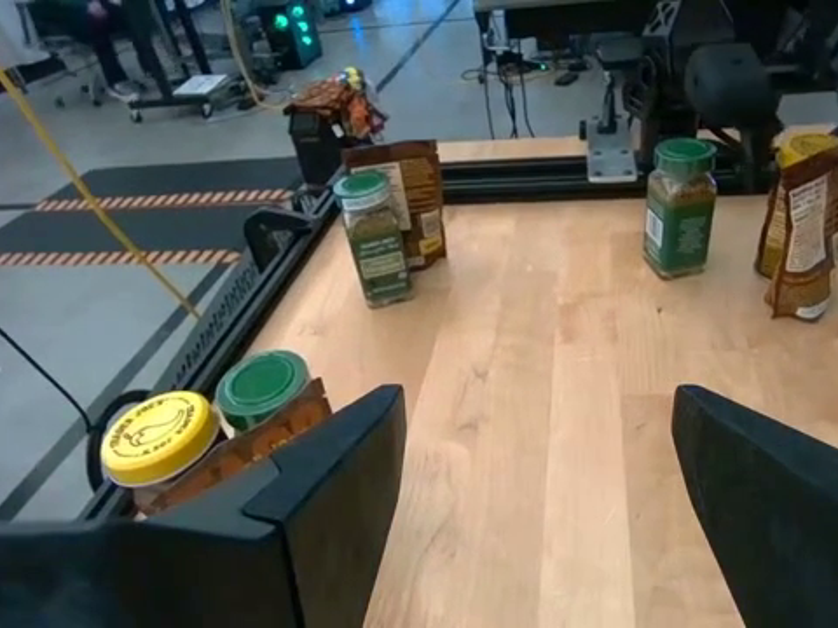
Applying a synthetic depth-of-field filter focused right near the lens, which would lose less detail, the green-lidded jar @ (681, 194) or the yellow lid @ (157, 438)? the yellow lid
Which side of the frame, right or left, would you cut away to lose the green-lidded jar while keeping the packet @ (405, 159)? right
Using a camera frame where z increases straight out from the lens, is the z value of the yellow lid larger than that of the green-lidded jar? no
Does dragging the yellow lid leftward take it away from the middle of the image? yes
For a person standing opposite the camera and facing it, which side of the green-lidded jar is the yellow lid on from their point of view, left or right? right
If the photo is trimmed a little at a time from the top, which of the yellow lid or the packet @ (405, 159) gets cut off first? the packet
